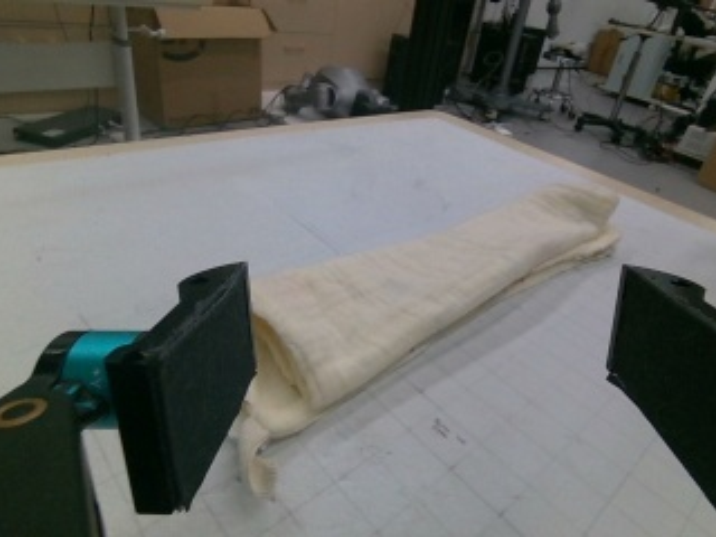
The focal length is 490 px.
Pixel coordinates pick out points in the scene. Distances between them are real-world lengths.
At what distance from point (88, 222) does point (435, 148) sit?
347 mm

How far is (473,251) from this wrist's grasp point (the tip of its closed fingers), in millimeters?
186

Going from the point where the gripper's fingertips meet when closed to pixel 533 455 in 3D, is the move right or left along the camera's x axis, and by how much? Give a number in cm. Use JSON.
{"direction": "right", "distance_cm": 5.7}

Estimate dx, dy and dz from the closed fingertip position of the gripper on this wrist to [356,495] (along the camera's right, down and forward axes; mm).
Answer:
(-16, 75, 63)

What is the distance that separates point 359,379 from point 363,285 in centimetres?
6.0

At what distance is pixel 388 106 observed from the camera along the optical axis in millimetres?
2540

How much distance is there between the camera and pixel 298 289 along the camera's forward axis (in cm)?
23.4

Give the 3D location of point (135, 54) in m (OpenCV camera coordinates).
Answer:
(-0.990, -0.955, 2.215)

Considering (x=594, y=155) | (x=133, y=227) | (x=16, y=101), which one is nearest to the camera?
(x=133, y=227)

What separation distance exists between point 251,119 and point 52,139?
3.080 ft

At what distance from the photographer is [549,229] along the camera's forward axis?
1.101 feet

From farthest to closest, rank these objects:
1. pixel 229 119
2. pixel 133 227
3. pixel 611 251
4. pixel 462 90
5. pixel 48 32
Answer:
pixel 462 90
pixel 229 119
pixel 48 32
pixel 611 251
pixel 133 227

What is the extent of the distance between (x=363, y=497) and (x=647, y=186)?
293.7 centimetres

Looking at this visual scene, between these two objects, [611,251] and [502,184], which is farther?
[502,184]

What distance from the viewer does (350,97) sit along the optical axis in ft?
8.42

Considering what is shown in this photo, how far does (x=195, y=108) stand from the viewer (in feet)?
7.82

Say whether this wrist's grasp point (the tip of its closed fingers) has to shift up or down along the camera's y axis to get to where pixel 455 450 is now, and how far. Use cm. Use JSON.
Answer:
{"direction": "down", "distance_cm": 6.7}

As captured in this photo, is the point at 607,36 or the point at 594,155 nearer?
the point at 594,155

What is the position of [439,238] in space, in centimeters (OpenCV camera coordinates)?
(5.3, -1.9, 30.9)

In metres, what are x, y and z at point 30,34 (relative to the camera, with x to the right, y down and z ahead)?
(-1.176, -0.842, 1.804)

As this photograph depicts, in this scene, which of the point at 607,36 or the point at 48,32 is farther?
the point at 607,36

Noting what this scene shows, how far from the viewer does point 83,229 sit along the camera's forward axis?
0.30 metres

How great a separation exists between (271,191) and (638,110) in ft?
13.26

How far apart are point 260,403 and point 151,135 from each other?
2340 millimetres

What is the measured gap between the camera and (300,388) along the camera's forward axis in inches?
7.92

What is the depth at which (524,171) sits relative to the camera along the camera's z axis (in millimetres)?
504

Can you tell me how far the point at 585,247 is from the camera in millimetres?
339
